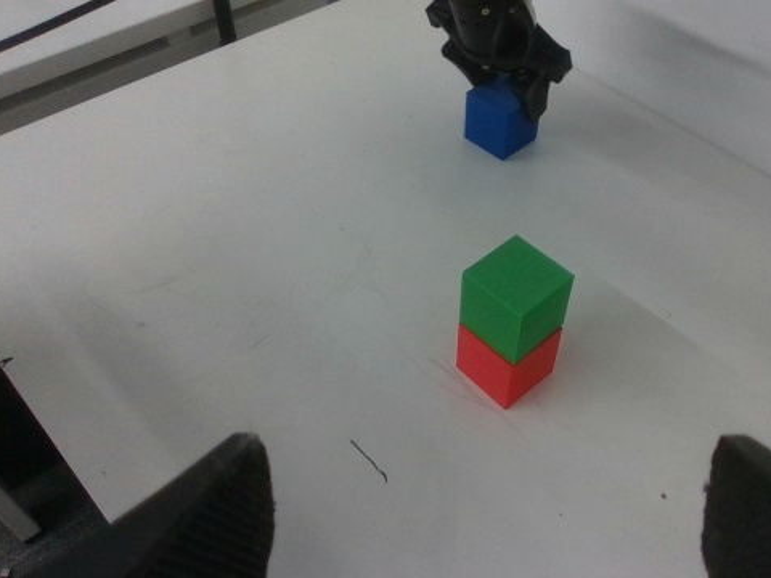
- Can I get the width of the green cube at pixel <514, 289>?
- 2.7 in
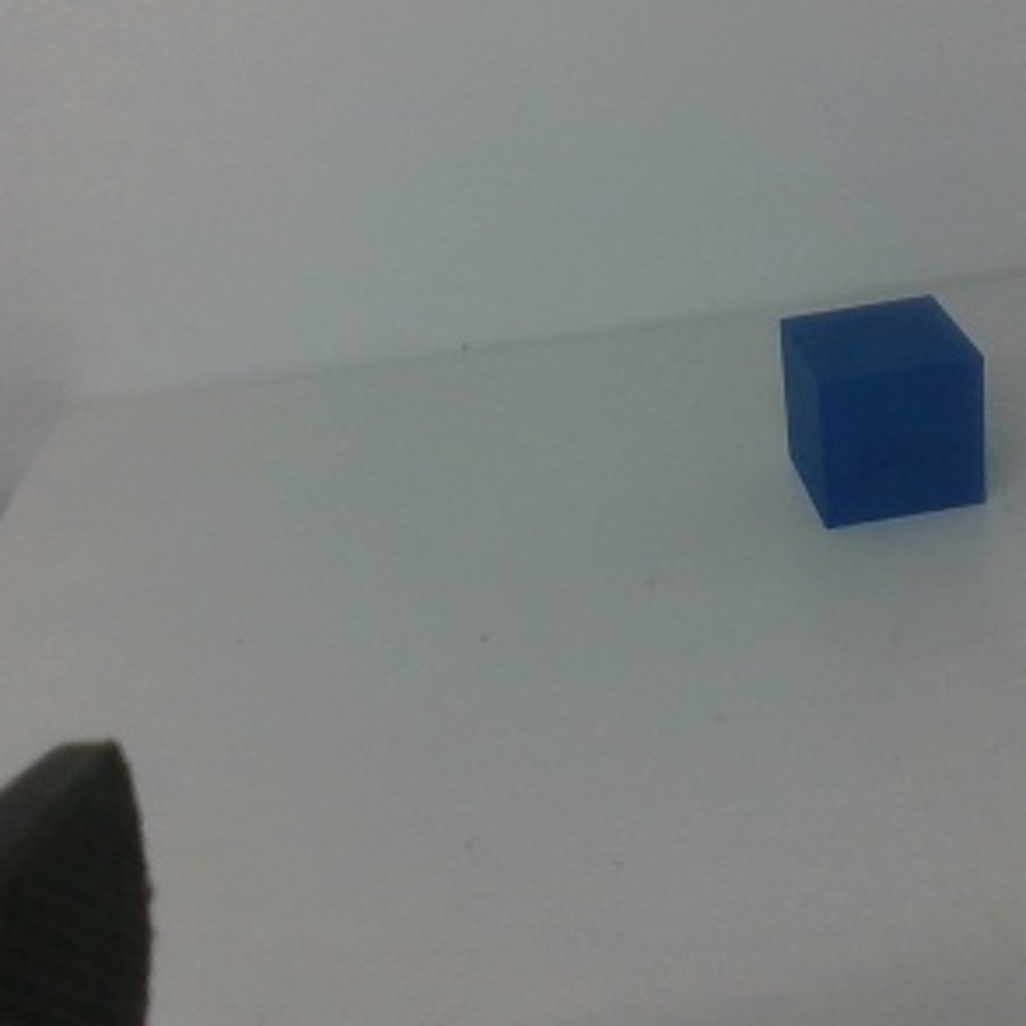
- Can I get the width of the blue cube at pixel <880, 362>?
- 2.4 in
